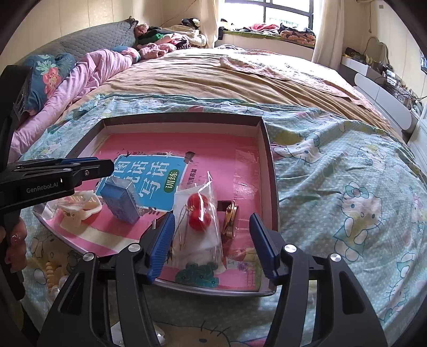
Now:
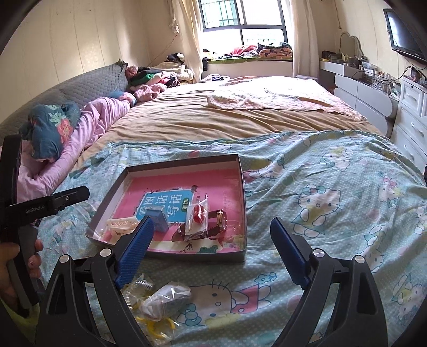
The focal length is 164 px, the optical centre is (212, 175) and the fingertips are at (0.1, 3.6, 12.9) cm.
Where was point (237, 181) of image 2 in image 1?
[257, 156]
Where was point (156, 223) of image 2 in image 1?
[118, 209]
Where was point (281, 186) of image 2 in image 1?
[321, 177]
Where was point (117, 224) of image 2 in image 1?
[69, 199]
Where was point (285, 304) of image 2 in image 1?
out of view
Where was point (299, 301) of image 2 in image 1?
out of view
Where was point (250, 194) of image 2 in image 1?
[276, 180]
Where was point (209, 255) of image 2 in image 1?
[211, 294]
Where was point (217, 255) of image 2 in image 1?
[223, 296]
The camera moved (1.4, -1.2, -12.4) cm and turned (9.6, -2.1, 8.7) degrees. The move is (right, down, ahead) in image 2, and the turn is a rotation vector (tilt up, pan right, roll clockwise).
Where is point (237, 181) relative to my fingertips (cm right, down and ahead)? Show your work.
Match in image 1: (257, 156)
Lens distortion: small
Corrected for the turn = (257, 156) rotated by (-9.6, 2.1, -8.7) degrees = (262, 176)
Parallax in x = 262 - 237 = 25 px
Pixels from centre = 262 - 212 = 50 px
Depth = (focal length · move right - pixels from centre · move ahead) / parallax = (164 · 1.4 - 50 · (-12.4)) / 25 = (229.6 - (-620)) / 25 = 849.6 / 25 = 34.0 cm
Right of the camera ≈ 5.4 cm
Down from the camera ≈ 1.2 cm
Offset = (right, down, depth) - fingertips = (5.4, 1.2, 34.0) - (0.1, 3.6, 12.9) = (5.3, -2.4, 21.1) cm
Is that point where the fingertips would close? no
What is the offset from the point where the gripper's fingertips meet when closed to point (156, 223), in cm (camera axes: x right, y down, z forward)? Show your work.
Match in image 1: (118, 209)
Lens distortion: large, but it has little effect on this depth
Corrected for the turn = (118, 209) rotated by (-9.6, 2.1, -8.7) degrees = (129, 252)
Parallax in y = 252 - 223 = 29 px
Pixels from centre = 252 - 175 = 77 px
Depth = (focal length · move down - pixels from centre · move ahead) / parallax = (164 · (-1.2) - 77 · (-12.4)) / 29 = (-196.8 - (-954.8)) / 29 = 758 / 29 = 26.1 cm
Right of the camera ≈ -9.5 cm
Down from the camera ≈ 8.1 cm
Offset = (right, down, depth) - fingertips = (-9.5, 8.1, 26.1) - (0.1, 3.6, 12.9) = (-9.6, 4.5, 13.2) cm
Is that point where the fingertips would close? no
